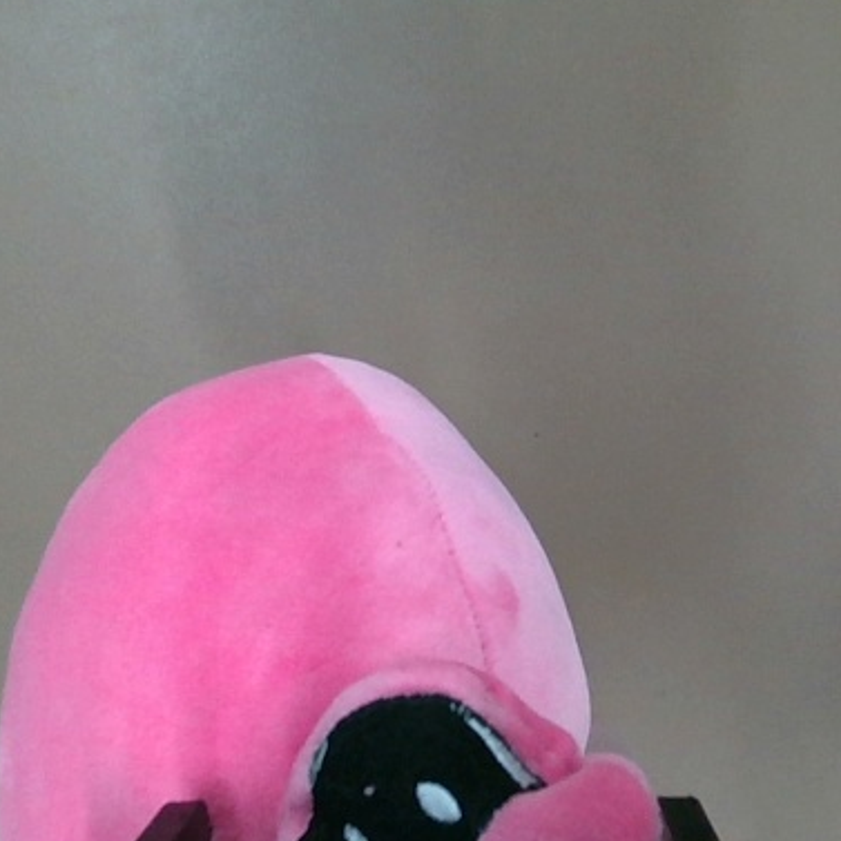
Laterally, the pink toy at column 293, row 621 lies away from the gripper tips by 2.2 cm to the left.
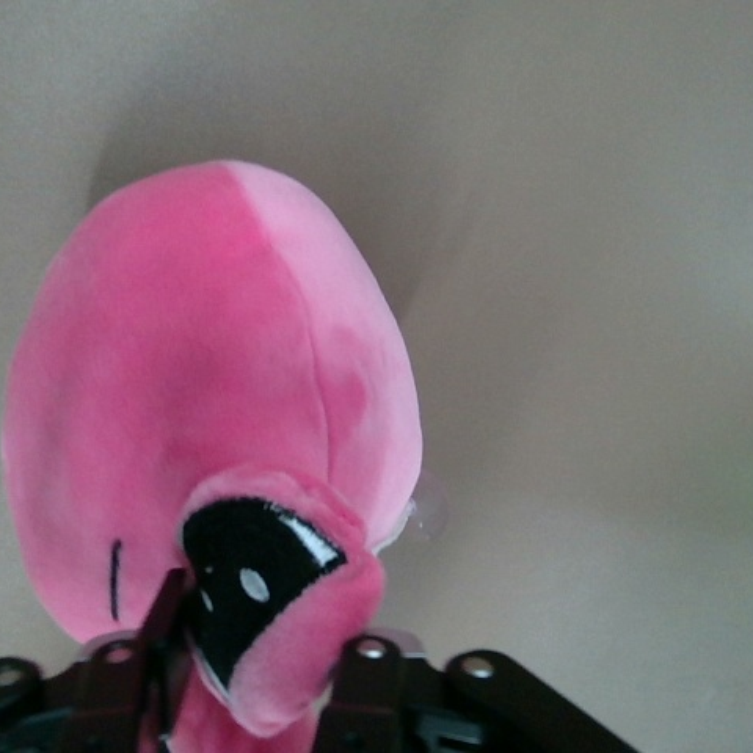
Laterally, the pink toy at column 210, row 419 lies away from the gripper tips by 1.4 cm to the left.
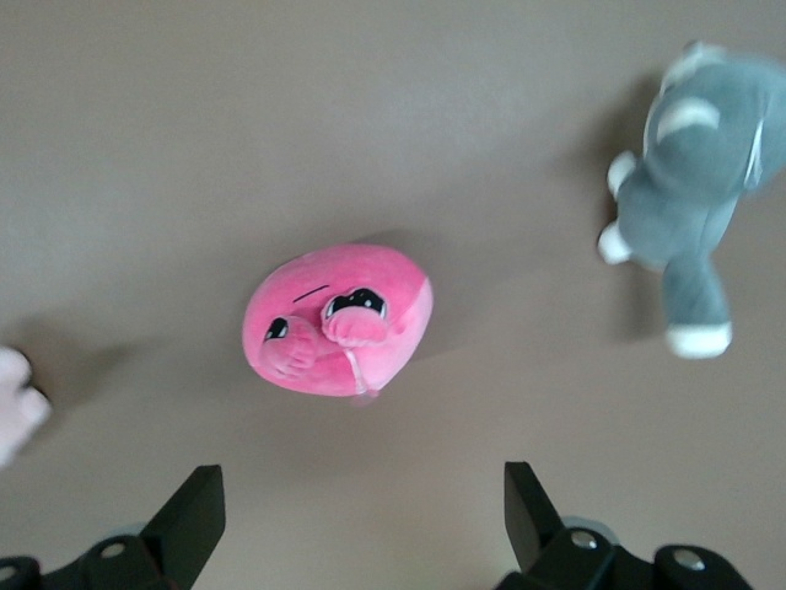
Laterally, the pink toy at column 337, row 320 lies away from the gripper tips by 3.2 cm to the left.
